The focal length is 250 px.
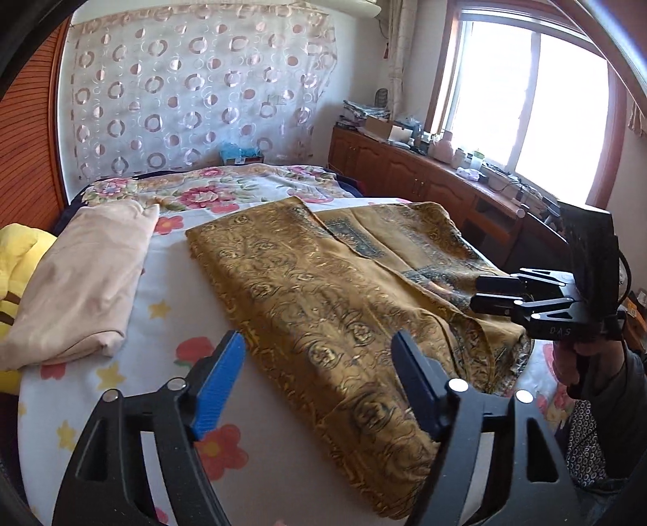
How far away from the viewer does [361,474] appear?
0.111 metres

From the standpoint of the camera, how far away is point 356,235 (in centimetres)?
34.8

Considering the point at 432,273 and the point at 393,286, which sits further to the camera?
the point at 432,273

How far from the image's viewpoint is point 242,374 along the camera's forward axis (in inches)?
6.79

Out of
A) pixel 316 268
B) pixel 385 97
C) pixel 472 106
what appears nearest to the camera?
pixel 316 268

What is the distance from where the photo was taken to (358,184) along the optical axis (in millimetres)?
1300

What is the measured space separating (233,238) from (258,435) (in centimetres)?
21.0

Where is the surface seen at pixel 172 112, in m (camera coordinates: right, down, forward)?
(-1.080, -1.193, 1.350)

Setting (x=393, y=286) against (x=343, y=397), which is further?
(x=393, y=286)

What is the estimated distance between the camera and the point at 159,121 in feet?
4.418

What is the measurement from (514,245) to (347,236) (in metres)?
0.678

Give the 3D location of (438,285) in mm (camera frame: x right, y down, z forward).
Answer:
(141, 15, 267)

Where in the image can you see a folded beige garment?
(81, 283)

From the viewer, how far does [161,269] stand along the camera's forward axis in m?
0.243

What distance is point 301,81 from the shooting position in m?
1.615

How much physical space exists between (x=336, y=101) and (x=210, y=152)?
3.899ft

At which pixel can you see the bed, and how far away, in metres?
(161, 283), 0.227 metres

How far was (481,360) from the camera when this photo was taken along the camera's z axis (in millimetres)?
177

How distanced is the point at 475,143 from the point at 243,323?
2.006m
